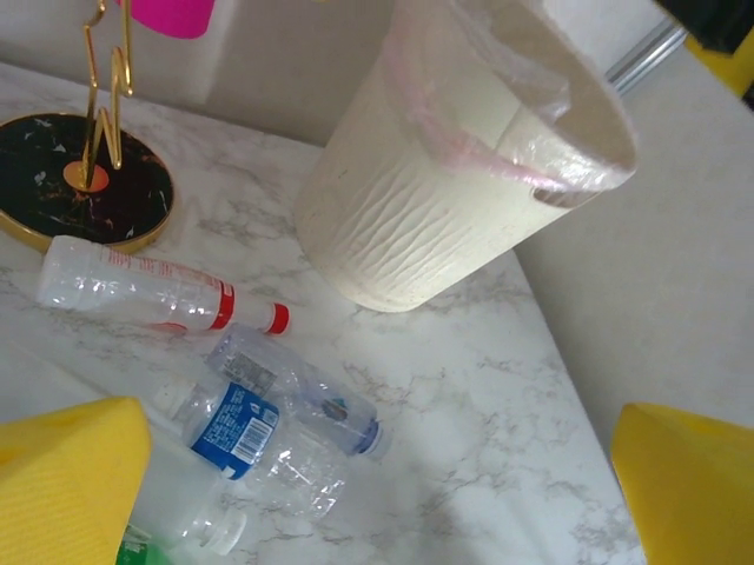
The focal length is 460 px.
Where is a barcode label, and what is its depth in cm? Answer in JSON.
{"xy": [257, 432], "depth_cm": 34.5}
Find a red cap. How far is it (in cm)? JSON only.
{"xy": [280, 318], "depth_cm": 44.9}
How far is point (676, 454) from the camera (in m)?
0.078
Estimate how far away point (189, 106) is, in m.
0.578
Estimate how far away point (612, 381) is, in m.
0.728
